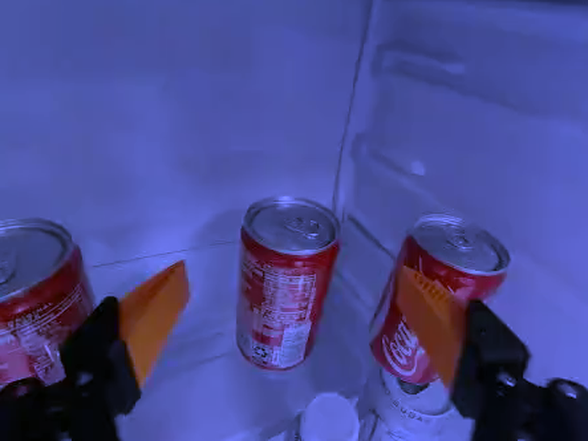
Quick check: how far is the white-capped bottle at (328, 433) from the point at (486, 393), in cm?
13.6 centimetres.

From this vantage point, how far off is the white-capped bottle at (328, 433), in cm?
21.0 centimetres.

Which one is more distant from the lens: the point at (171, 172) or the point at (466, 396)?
The point at (171, 172).

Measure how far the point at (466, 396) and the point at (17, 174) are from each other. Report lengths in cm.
36.6 centimetres.

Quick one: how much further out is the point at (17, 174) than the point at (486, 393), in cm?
17.4 centimetres.

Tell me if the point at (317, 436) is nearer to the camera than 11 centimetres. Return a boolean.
False

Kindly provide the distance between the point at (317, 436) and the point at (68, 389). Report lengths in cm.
15.8 centimetres.

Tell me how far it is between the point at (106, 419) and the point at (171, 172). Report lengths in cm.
26.2 centimetres.

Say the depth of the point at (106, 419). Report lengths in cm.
9.9 centimetres.

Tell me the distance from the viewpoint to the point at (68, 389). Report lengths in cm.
11.2 centimetres.

